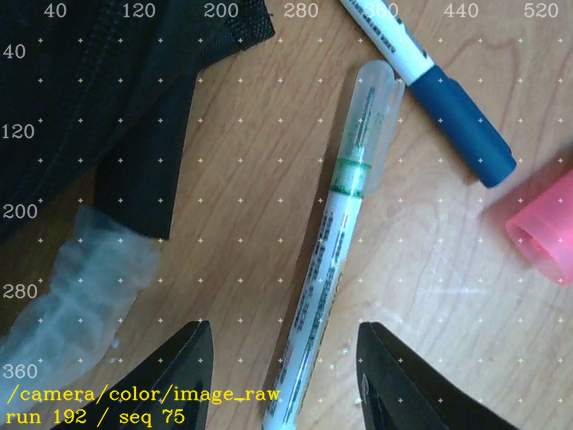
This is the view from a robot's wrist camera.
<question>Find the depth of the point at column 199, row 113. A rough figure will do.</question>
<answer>Approx. 0.12 metres.</answer>
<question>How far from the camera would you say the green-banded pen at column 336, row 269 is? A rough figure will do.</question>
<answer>Approx. 0.11 metres.</answer>
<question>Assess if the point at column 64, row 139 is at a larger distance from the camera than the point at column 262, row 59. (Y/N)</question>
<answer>N.</answer>
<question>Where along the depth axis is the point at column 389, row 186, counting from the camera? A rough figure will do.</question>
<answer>Approx. 0.12 metres.</answer>
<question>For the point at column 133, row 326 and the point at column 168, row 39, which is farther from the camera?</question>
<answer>The point at column 133, row 326.</answer>
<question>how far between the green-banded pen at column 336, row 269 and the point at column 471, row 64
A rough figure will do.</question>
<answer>Approx. 0.08 metres.</answer>
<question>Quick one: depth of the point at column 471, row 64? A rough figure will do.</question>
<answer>Approx. 0.11 metres.</answer>
